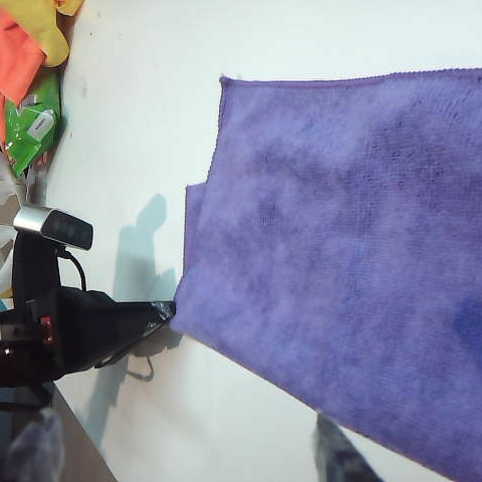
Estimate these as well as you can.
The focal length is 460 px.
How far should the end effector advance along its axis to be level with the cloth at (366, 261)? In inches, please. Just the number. 4.7
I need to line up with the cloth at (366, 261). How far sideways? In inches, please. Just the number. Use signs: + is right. 2.8
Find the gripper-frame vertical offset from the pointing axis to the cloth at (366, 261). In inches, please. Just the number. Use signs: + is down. 1.6
